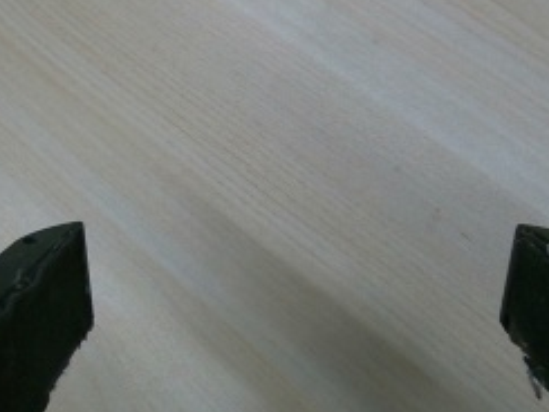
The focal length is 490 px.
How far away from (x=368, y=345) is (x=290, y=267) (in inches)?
1.23

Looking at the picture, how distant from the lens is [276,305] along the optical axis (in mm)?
142

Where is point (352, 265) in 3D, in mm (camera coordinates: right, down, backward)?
(23, 17, -142)

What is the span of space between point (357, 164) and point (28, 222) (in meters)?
0.11

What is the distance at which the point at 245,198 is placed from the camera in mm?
150

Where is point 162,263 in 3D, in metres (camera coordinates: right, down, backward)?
(-0.035, 0.018, -0.148)

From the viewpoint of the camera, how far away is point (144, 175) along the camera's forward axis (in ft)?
0.51

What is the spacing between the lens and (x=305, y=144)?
0.15 metres

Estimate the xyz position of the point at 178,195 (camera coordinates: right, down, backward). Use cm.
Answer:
(-3.1, -0.3, -15.2)

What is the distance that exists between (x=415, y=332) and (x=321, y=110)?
7.2 cm

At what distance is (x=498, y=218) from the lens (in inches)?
5.56

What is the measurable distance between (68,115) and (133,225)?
0.05 meters

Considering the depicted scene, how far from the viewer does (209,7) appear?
6.52 inches

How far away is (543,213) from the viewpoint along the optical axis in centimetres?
14.0

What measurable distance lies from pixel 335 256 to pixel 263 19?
0.269ft

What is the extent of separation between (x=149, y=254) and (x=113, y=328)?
0.082 feet

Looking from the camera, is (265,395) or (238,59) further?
(238,59)

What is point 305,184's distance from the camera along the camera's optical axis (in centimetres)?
14.9

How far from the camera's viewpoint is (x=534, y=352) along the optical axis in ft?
0.28

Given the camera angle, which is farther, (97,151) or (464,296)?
(97,151)
